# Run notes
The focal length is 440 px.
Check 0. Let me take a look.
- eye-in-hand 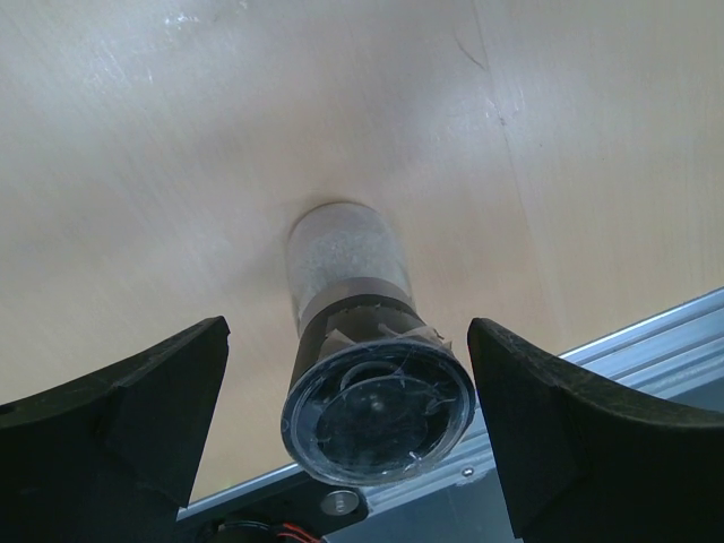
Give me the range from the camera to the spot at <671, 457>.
About 5.2 cm.

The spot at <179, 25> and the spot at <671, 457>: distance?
About 22.4 cm.

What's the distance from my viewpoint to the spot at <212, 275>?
About 24.9 cm.

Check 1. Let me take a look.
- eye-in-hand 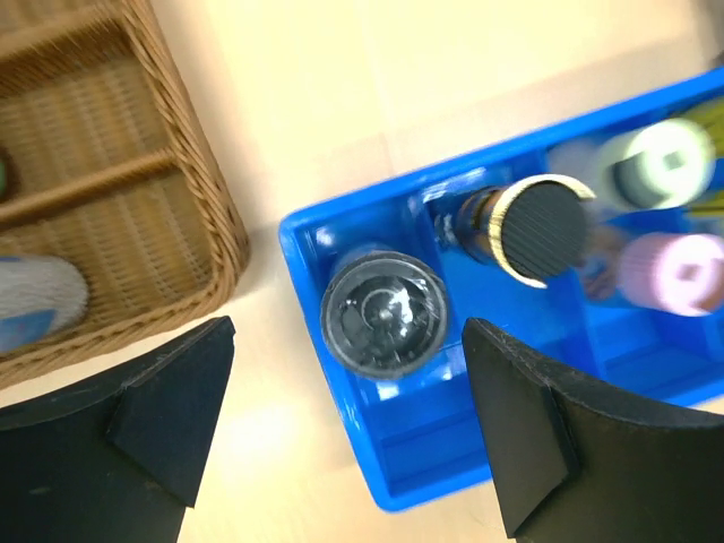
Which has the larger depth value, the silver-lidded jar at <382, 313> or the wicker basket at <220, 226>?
The wicker basket.

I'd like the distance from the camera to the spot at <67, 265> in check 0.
About 23.3 cm.

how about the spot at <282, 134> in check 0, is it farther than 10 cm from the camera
Yes.

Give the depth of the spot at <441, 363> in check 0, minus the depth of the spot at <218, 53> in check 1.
-18.8 cm.

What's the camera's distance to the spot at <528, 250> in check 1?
About 16.9 cm.

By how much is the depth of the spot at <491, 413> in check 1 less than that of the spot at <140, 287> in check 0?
12.3 cm.

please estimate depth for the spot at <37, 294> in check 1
About 27.0 cm.

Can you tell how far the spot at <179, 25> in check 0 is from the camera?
About 19.1 cm.

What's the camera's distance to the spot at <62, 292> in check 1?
About 29.3 cm.

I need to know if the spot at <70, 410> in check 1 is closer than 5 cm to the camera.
No.

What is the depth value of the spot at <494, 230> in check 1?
About 17.0 cm.

